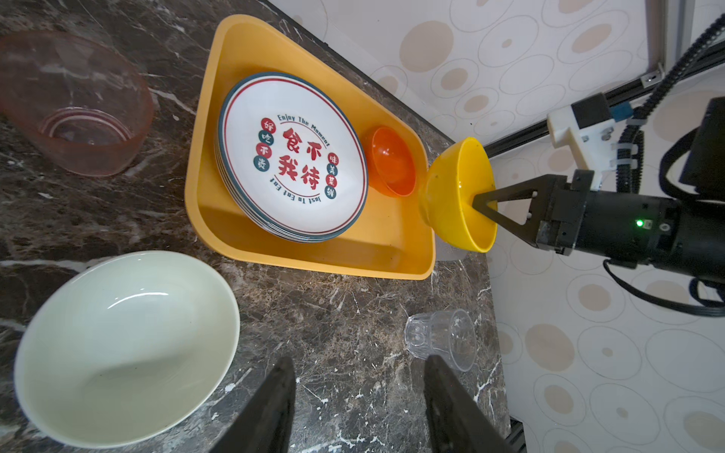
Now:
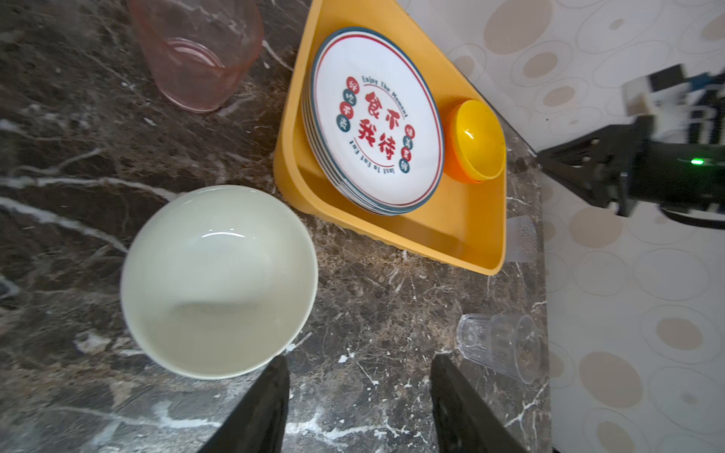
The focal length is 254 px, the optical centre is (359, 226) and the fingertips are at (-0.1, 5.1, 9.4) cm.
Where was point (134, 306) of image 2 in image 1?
[32, 393]
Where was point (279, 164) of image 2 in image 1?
[190, 219]
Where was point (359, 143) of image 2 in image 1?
[280, 179]
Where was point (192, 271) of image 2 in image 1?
[109, 337]
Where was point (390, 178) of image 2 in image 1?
[316, 207]
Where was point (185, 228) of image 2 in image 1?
[92, 300]
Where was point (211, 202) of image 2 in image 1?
[116, 272]
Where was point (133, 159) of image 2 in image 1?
[29, 237]
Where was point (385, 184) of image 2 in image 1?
[312, 214]
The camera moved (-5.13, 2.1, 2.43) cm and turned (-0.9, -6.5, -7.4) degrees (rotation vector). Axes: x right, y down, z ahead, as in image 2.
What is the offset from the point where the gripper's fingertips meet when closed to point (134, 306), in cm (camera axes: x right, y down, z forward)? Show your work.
Match in image 1: (32, 393)
Lens distortion: small
Corrected for the turn = (32, 393) rotated by (0.9, 6.5, 7.4) degrees = (86, 331)
Disparity in x = 86 - 134 = -48 px
Pixels from centre = 86 - 359 = -273 px
Depth = (focal length * move right - pixels from centre * move ahead) / disparity = (254 * (-5.13) - (-273) * 2.43) / (-48) = (-1303.02 - (-663.39)) / (-48) = -639.63 / (-48) = 13.3 cm
Right of the camera: about -11.8 cm
Down from the camera: about 3.9 cm
From the fingertips = (right, down, depth) - fingertips = (-11.8, 3.9, 13.3) - (-0.1, 5.1, 9.4) = (-11.7, -1.2, 3.9) cm
Between the fingers? no
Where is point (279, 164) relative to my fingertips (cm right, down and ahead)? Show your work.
Match in image 1: (190, 219)
Lens distortion: small
Corrected for the turn = (190, 219) rotated by (0.9, 6.5, 7.4) degrees = (231, 197)
Disparity in x = 231 - 279 = -48 px
Pixels from centre = 231 - 359 = -128 px
Depth = (focal length * move right - pixels from centre * move ahead) / disparity = (254 * (-5.13) - (-128) * 2.43) / (-48) = (-1303.02 - (-311.04)) / (-48) = -991.98 / (-48) = 20.7 cm
Right of the camera: about -6.4 cm
Down from the camera: about -4.7 cm
From the fingertips = (right, down, depth) - fingertips = (-6.4, -4.7, 20.7) - (-0.1, 5.1, 9.4) = (-6.3, -9.8, 11.3) cm
Between the fingers? no
